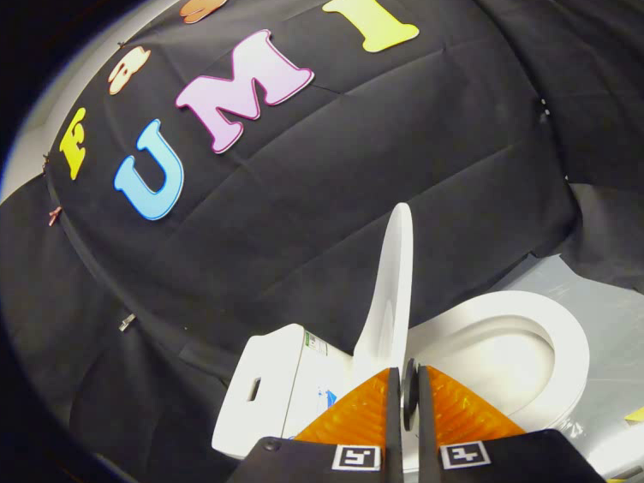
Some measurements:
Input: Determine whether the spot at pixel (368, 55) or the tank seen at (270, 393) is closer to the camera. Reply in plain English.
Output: Looks like the tank seen at (270, 393).
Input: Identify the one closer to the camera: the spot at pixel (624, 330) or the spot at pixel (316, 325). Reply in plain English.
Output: Closer: the spot at pixel (624, 330)
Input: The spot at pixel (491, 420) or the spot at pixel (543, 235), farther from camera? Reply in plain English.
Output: The spot at pixel (543, 235) lies farther out.
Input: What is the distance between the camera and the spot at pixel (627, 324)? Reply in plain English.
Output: Maybe 457 mm.
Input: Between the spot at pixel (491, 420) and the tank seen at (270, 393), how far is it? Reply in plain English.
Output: Somewhere around 490 mm.
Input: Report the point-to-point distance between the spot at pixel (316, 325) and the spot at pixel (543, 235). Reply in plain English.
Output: Close to 1031 mm.
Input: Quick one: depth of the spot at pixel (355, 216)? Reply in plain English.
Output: The spot at pixel (355, 216) sits about 845 mm away.
